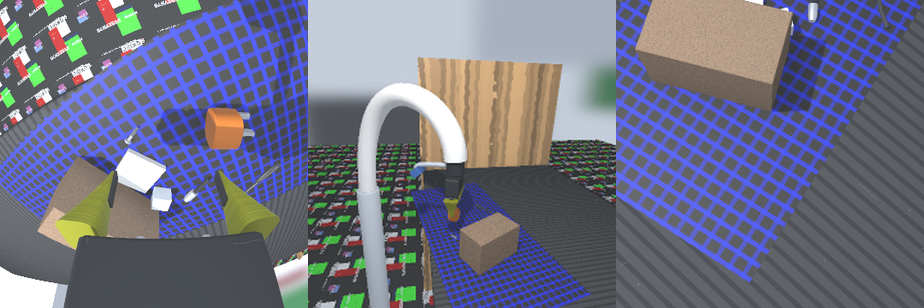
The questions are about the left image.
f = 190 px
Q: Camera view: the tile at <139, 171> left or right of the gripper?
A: Left.
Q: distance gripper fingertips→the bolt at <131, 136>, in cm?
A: 7.8cm.
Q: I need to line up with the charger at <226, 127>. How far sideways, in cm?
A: Right by 5.6cm.
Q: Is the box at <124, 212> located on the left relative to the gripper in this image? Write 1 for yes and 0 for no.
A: 1
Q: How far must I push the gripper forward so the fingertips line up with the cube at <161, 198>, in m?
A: 0.052m.
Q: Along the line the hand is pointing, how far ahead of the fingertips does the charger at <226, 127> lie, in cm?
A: 3.5cm.
